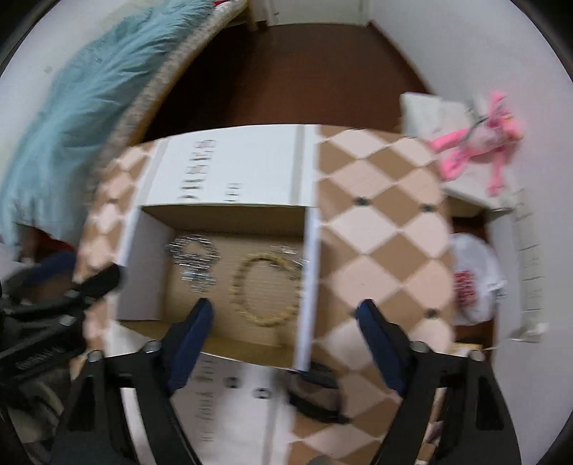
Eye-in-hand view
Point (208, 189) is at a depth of 0.265 m.
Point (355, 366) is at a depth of 0.188 m.
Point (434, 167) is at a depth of 0.236 m.
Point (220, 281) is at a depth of 0.229 m.
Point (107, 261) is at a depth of 0.258 m.
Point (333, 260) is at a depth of 0.222 m.
